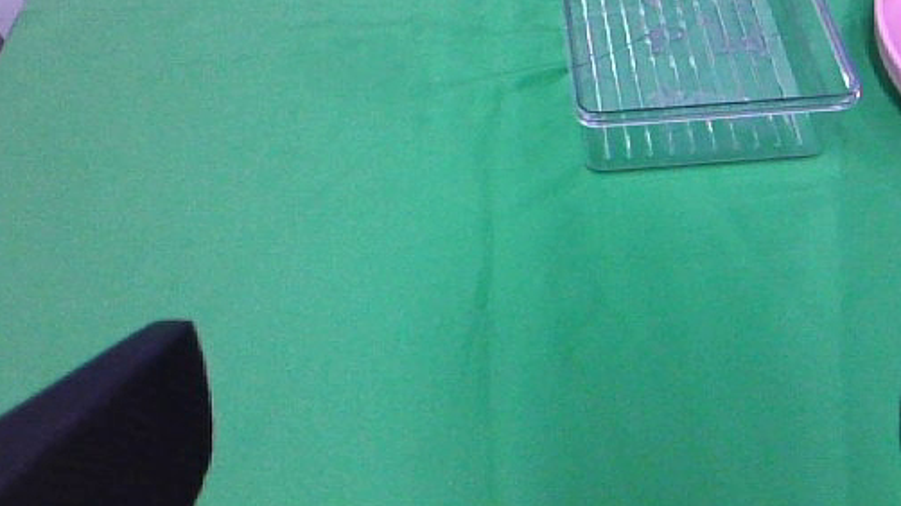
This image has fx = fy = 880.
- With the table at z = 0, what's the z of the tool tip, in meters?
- 0.242 meters
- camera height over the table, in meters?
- 0.356 meters
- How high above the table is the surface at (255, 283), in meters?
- 0.000 meters
